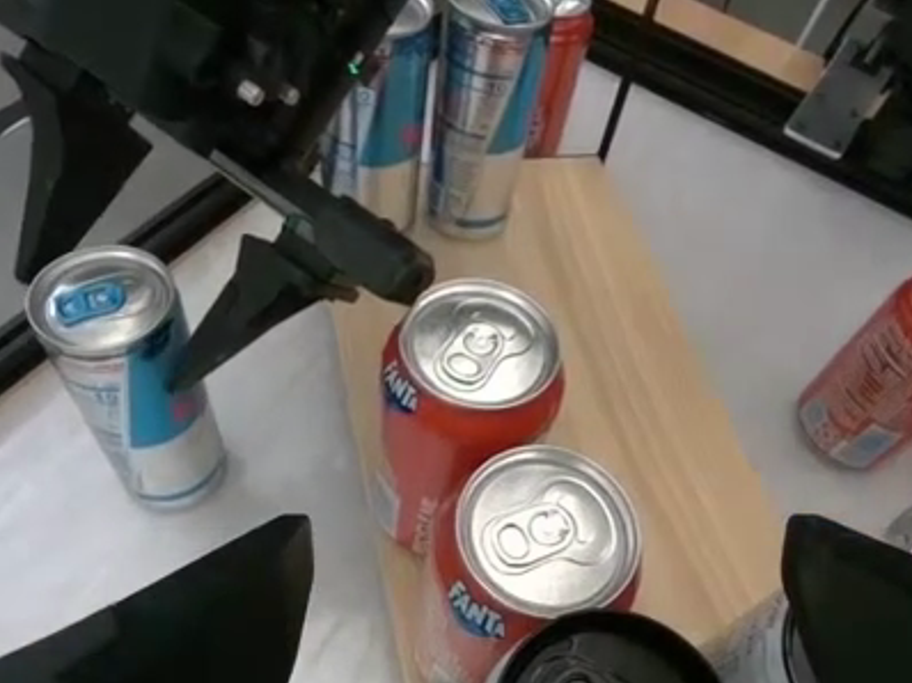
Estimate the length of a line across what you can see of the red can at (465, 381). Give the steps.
True size ~ 7.9 cm
Endpoints: (384, 463), (539, 308)
Size in pixels = sqrt((539 - 384)**2 + (463 - 308)**2) = 219 px
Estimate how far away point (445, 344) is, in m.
0.244
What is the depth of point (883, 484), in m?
0.444
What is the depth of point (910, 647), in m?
0.079
